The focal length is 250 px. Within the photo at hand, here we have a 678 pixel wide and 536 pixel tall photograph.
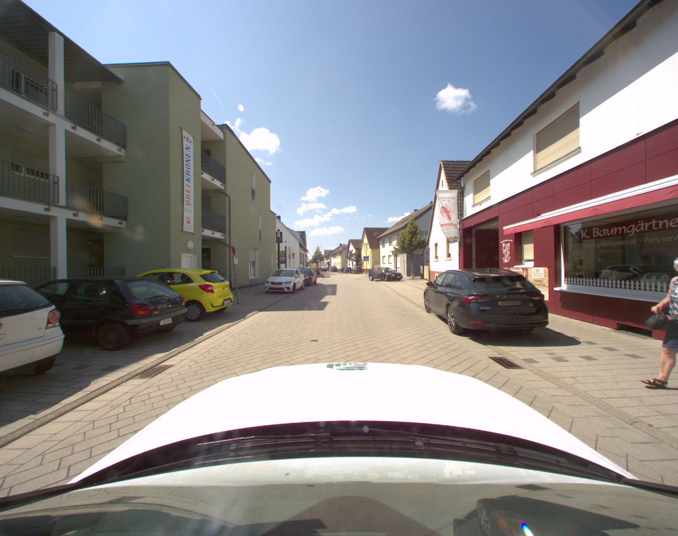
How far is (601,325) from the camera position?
5.97m

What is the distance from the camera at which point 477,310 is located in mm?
5149

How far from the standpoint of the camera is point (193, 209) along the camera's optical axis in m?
12.4

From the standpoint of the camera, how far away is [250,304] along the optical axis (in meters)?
10.7

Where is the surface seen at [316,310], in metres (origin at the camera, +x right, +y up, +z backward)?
(-0.98, -1.54, -9.07)

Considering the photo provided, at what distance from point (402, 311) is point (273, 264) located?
58.8ft

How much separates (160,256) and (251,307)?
4.83 meters

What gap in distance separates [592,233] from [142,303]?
34.2ft

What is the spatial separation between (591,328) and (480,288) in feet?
9.90

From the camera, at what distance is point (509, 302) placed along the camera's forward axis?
16.5ft

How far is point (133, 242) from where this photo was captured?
11.0 m

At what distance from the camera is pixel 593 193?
6186 mm

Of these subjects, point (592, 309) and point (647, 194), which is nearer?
point (647, 194)

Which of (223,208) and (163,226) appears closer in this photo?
(163,226)

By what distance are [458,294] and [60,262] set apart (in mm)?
15212

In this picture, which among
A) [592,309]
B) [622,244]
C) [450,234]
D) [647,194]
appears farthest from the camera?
[450,234]

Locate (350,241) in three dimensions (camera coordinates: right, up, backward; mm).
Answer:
(1811, 6915, -70218)

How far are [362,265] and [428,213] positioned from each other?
2626 centimetres

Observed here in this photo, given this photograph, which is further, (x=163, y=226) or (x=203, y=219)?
(x=203, y=219)

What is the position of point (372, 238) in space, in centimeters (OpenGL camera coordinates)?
(621, 587, -5399)

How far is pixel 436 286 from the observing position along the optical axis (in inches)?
294

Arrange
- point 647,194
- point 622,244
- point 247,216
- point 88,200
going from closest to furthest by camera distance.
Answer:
1. point 647,194
2. point 622,244
3. point 88,200
4. point 247,216

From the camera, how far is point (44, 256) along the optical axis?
32.9 ft
